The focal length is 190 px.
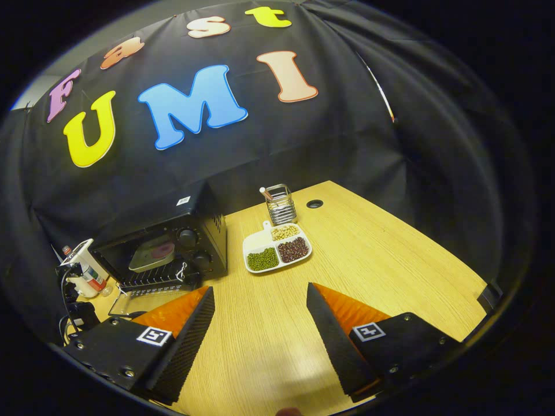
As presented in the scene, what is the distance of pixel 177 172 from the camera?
1.983ft

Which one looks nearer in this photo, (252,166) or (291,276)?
(291,276)

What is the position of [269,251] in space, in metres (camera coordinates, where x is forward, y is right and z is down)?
(0.442, -0.019, 0.120)

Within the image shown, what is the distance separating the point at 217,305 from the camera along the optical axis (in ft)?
1.06

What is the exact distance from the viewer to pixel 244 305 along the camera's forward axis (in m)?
0.32

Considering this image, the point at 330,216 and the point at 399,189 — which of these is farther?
the point at 399,189

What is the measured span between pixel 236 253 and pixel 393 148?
0.86 m

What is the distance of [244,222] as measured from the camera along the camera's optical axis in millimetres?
641

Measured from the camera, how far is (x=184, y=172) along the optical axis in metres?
0.61

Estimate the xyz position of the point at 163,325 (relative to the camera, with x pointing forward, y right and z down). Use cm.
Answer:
(7.1, -6.4, 7.8)

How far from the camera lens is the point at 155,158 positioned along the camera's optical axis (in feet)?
1.82

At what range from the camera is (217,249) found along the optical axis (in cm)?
38.0

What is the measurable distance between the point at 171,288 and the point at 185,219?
202 millimetres

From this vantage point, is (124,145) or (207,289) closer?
(207,289)

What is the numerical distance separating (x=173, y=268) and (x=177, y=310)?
34.4 cm

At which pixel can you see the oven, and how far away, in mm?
(162, 251), 392 mm

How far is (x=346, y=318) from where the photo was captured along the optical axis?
3.44 inches

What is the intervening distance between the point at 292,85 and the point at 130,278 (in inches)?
35.69
